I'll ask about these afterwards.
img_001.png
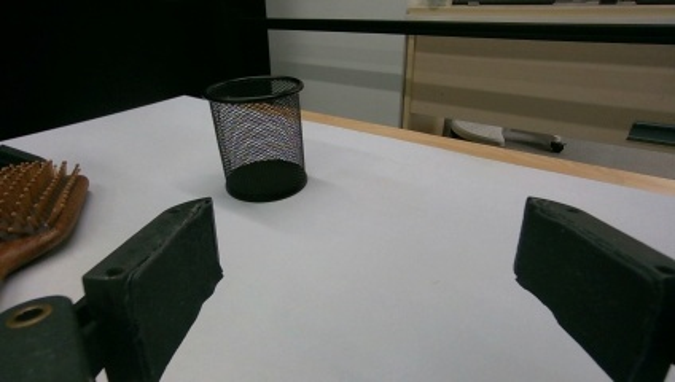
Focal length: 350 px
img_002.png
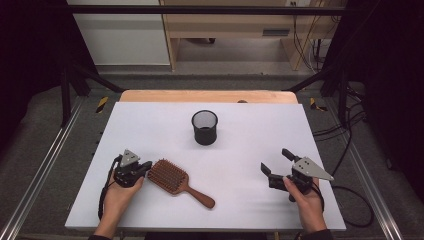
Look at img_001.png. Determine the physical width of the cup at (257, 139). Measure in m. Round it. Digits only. 0.08
